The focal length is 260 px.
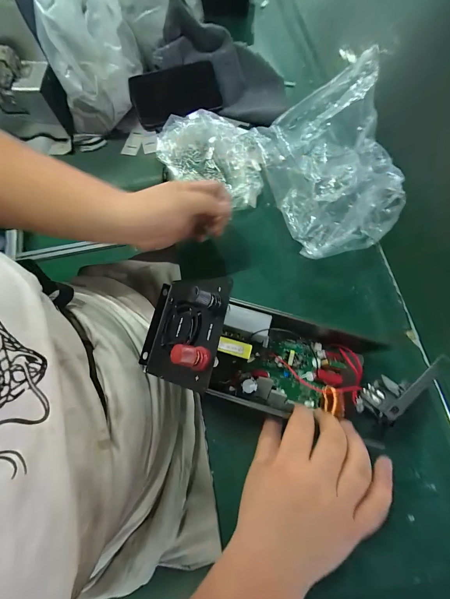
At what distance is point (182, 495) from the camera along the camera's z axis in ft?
1.176

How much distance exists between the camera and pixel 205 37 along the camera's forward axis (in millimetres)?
424

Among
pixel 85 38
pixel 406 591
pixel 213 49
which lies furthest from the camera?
pixel 213 49

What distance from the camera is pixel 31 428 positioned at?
0.186 metres

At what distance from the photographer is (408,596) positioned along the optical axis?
0.835 feet

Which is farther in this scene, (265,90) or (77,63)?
(265,90)

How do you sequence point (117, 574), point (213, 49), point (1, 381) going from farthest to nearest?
point (213, 49) → point (117, 574) → point (1, 381)

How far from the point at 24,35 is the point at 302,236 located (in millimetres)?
465

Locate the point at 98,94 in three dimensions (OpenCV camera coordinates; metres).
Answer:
(-0.188, -0.303, 0.382)

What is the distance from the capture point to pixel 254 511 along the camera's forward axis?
225 millimetres

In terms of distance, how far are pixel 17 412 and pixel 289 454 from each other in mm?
208

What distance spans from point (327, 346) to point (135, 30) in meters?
0.575

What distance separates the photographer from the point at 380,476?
0.206m

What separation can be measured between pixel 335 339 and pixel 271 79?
0.468 meters

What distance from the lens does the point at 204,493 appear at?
373 mm

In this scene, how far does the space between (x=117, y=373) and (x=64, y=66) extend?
0.421 meters

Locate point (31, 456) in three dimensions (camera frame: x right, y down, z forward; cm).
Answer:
(-13.6, 11.0, 18.0)

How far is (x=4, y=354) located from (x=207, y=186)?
0.780ft

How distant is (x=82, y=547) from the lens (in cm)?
23.3

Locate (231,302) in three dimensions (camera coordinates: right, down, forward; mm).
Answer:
(7, 3, 278)

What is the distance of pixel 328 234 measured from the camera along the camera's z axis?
1.112 feet

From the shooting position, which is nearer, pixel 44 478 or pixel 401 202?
pixel 44 478
